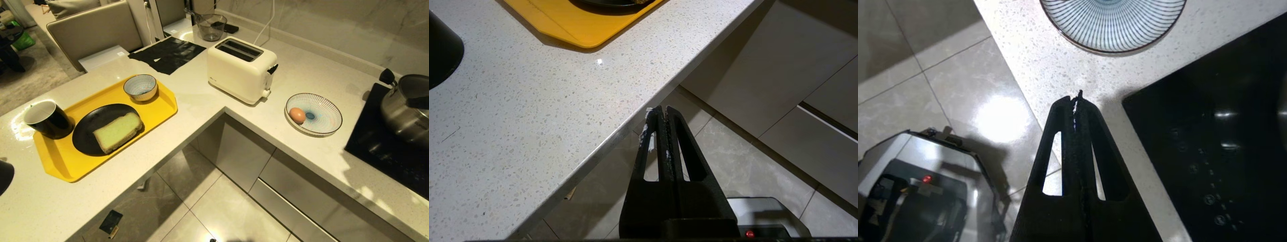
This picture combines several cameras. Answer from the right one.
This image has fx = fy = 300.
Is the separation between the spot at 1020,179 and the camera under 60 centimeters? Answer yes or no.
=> No
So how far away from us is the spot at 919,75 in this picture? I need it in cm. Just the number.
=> 114.1
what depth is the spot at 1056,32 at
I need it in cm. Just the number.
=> 37.5
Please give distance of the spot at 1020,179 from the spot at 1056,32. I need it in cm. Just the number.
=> 90.3
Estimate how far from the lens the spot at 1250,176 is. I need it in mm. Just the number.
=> 399
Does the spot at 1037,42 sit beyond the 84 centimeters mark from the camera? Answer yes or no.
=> No
